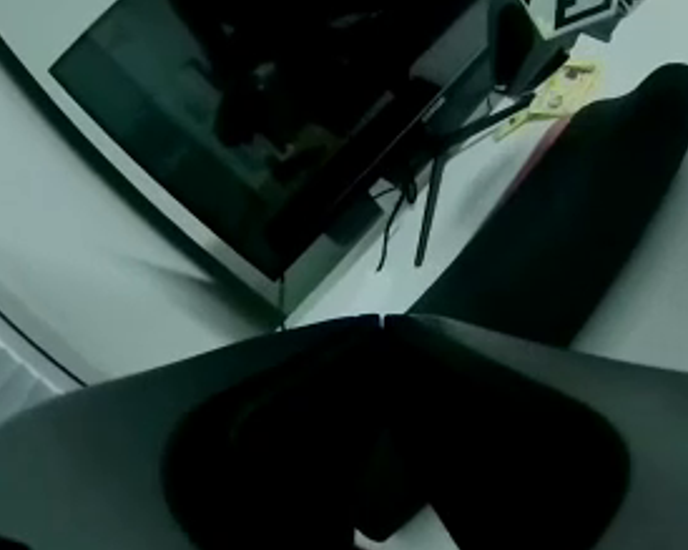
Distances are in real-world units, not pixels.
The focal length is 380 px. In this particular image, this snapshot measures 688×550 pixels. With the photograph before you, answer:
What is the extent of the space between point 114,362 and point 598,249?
498 mm

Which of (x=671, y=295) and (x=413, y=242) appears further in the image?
(x=413, y=242)

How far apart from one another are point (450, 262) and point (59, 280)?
0.470m

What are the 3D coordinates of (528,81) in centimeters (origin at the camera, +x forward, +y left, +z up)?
(29.3, -17.4, 17.1)

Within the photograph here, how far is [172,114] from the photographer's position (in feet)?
1.241

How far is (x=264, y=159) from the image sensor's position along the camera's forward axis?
0.430 m

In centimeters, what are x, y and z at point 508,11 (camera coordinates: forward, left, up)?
(25.3, -14.5, 22.2)

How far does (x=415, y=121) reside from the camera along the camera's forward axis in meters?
0.459

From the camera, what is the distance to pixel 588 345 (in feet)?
0.843

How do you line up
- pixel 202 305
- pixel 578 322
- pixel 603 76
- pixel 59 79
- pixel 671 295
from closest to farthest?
1. pixel 671 295
2. pixel 578 322
3. pixel 59 79
4. pixel 603 76
5. pixel 202 305

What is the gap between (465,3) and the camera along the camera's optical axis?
0.398 m

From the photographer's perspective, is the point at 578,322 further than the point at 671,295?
Yes

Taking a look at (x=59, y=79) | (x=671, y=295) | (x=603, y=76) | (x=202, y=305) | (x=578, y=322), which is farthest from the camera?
(x=202, y=305)

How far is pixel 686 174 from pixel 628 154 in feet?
0.221

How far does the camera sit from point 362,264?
0.598m

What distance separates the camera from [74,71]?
12.80 inches

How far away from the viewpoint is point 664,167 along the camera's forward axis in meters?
0.257

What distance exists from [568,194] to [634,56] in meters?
0.232

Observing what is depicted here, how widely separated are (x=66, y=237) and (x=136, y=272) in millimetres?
128

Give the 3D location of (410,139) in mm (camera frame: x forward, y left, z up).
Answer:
(479, -89, 178)

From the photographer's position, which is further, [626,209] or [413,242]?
[413,242]

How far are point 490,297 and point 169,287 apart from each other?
0.525 m

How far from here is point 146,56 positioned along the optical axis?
34.0 cm
